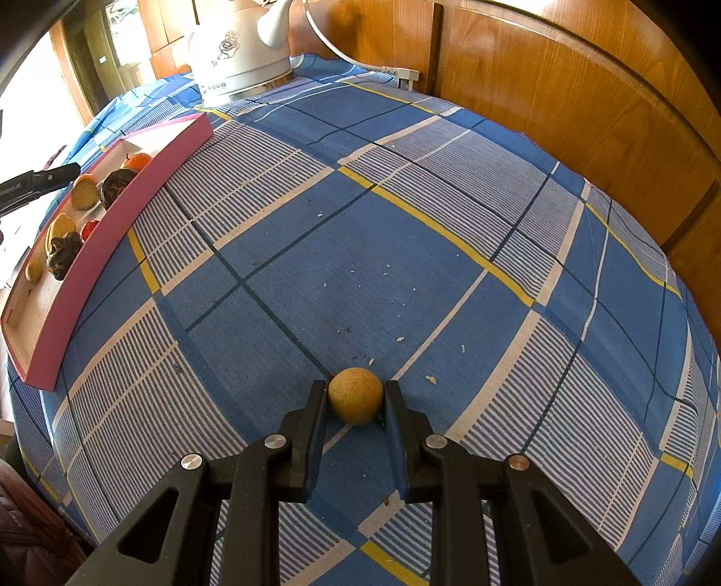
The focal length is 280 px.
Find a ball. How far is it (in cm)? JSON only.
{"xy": [355, 395], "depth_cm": 10.8}
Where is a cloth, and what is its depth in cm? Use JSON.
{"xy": [451, 226], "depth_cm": 16.5}
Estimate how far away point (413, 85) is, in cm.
28.8
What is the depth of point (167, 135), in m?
0.22
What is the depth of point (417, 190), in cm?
17.9
